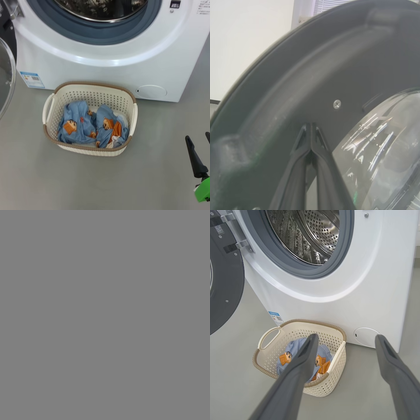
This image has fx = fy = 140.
Given the spot at [250, 380] and the spot at [352, 241], the farther one from the lens is the spot at [250, 380].
Between the spot at [225, 385] and the spot at [259, 355], the lens is nearest to the spot at [259, 355].
As the crow flies, the spot at [250, 380] to the spot at [225, 385] is 0.10 m.
